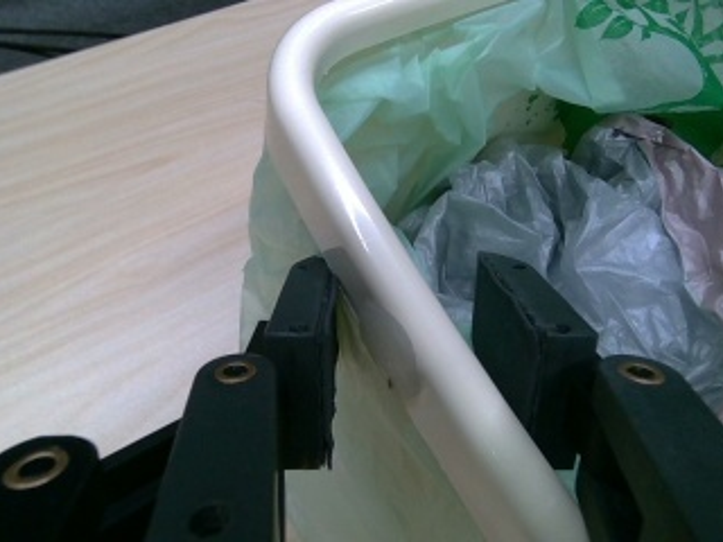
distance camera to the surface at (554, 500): 6.3 cm
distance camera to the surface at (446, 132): 12.6 cm
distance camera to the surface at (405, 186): 13.4 cm
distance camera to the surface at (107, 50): 32.7 cm
